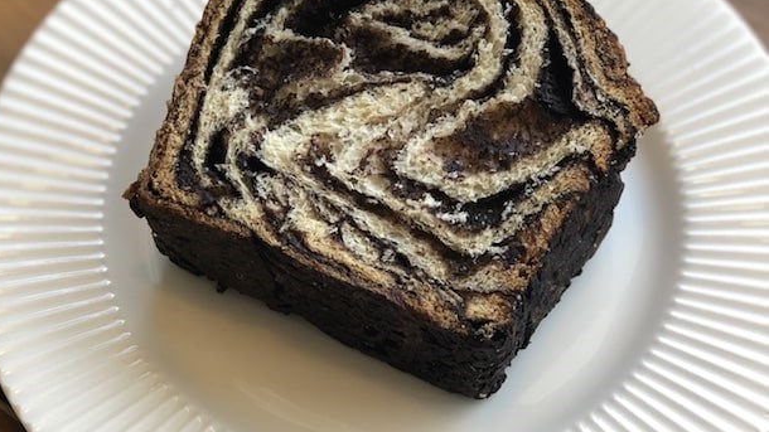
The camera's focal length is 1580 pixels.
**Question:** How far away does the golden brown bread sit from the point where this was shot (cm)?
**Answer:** Maybe 37.9 centimetres.

